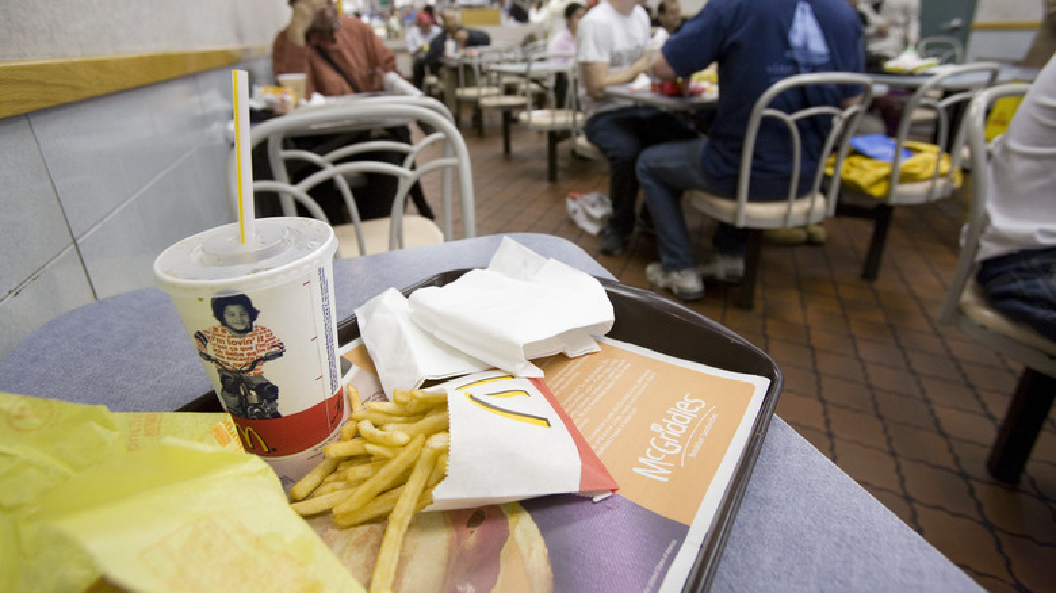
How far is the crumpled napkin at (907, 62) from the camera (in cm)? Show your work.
Edges: (883, 69), (939, 61)
Actual size ≈ 36.9 cm
Size in the image = sqrt((939 - 883)^2 + (69 - 61)^2) = 57 px
Focal length ≈ 520 px
Depth = focal length * actual size / size in the image = 520 * 36.9 / 57 = 336.6 cm
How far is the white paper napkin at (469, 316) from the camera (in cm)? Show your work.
Edges: (380, 381), (599, 282)
Actual size ≈ 30.2 cm
Size in the image = sqrt((599 - 380)^2 + (381 - 282)^2) = 240 px
Depth = focal length * actual size / size in the image = 520 * 30.2 / 240 = 65.4 cm
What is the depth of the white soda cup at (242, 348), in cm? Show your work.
Edges: (286, 217), (286, 486)
Actual size ≈ 25.2 cm
Size in the image = 486 - 217 = 269 px
Depth = focal length * actual size / size in the image = 520 * 25.2 / 269 = 48.7 cm
